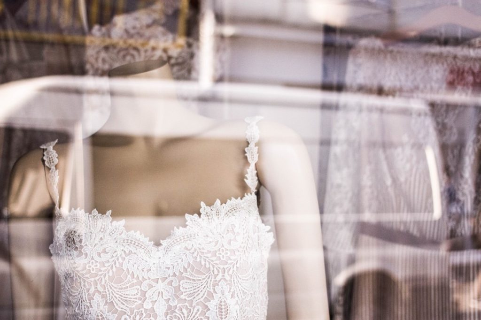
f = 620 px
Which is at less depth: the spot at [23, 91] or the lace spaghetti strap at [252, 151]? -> Looks like the lace spaghetti strap at [252, 151].
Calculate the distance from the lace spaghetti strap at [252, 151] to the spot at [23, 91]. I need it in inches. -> Somewhere around 15.9 inches.
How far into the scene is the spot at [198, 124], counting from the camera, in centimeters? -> About 83.4 centimeters from the camera.
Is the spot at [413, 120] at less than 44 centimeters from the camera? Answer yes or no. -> no
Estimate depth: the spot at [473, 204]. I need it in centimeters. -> 98.5 centimeters from the camera.
